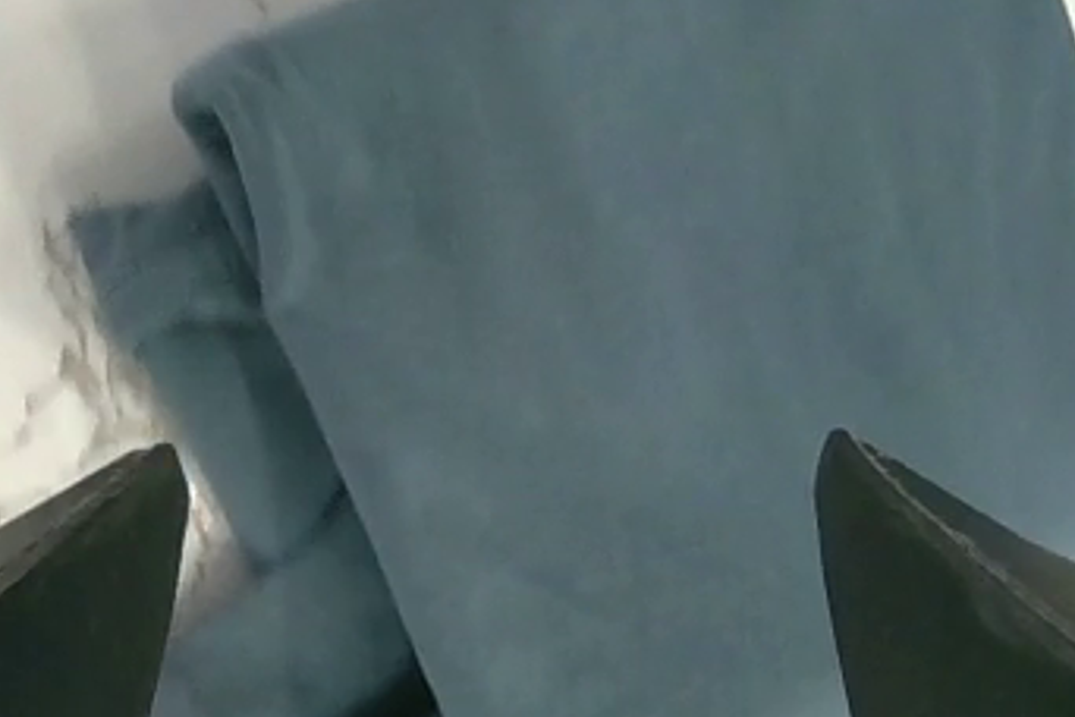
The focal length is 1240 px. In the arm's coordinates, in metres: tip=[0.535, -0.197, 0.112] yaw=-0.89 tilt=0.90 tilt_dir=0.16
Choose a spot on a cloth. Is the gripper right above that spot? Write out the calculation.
Cloth: at (711, 174)
Going straight down, the gripper lands at: (301, 396)
Offset right in the picture ≈ 0.082 m
Offset up in the picture ≈ 0.035 m
Picture right, in the arm's axes = (cos(yaw), sin(yaw)) = (cos(-0.89), sin(-0.89)) = (0.629, -0.777)
Picture up, in the arm's axes = (-sin(yaw), cos(yaw)) = (0.777, 0.629)
Move = offset right · picture right + offset up · picture up = 0.082 · (0.629, -0.777) + 0.035 · (0.777, 0.629) = (0.079, -0.042) m
Goal = tip + move = (0.535, -0.197) + (0.079, -0.042) = (0.614, -0.239) m
Length of the move = √(0.079² + (-0.042)²) = 0.089 m
Lined up (within 0.02 m)? 0.089 ≥ 0.02, so no
